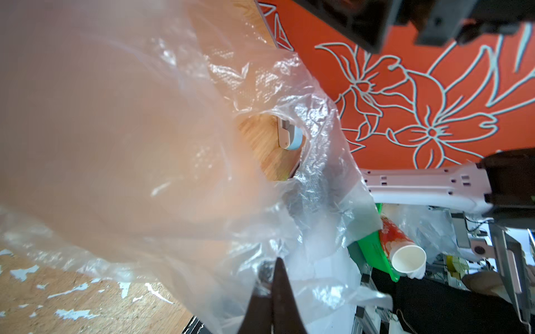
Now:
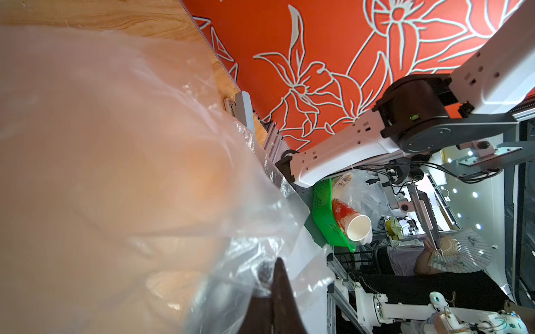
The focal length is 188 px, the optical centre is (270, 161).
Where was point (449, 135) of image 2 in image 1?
moved
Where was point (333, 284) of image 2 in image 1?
[363, 308]
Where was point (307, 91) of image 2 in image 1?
[371, 89]
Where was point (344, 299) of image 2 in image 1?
[374, 329]
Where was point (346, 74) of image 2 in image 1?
[427, 73]
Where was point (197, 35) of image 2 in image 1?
[259, 22]
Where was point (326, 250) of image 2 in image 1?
[362, 269]
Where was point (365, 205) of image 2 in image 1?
[421, 233]
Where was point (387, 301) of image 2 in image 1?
out of view
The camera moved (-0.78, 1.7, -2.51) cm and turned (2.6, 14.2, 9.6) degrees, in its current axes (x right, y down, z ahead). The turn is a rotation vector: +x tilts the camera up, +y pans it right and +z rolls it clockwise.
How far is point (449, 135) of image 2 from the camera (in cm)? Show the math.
In image 1: it moved, so can't triangulate
Estimated depth ≈ 26.9 cm
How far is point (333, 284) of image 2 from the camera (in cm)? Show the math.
In image 1: (363, 308)
Lens distortion: small, but non-square pixels can throw off triangulation
Estimated depth ≈ 69.1 cm
